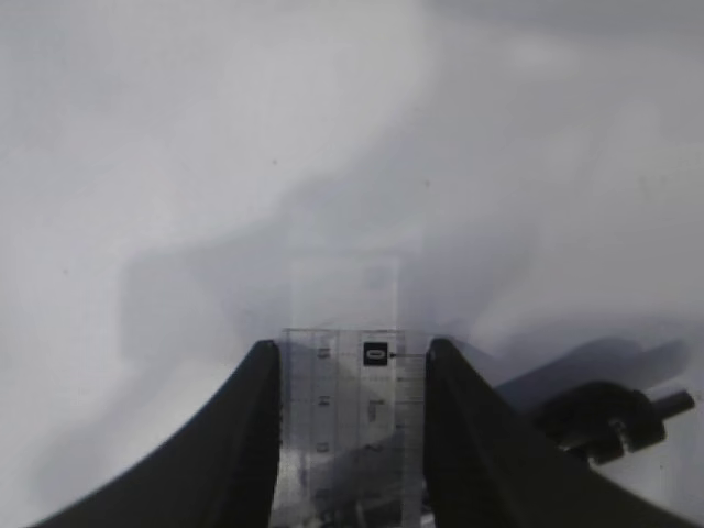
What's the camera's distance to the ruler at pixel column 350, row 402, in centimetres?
Roughly 11.9 centimetres.
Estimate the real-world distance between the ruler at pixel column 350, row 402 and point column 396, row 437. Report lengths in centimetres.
I get 1.3 centimetres.
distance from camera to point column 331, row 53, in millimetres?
Approximately 117 millimetres.
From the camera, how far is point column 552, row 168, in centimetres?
11.9 centimetres or so.
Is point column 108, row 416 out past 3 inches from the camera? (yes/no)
Yes
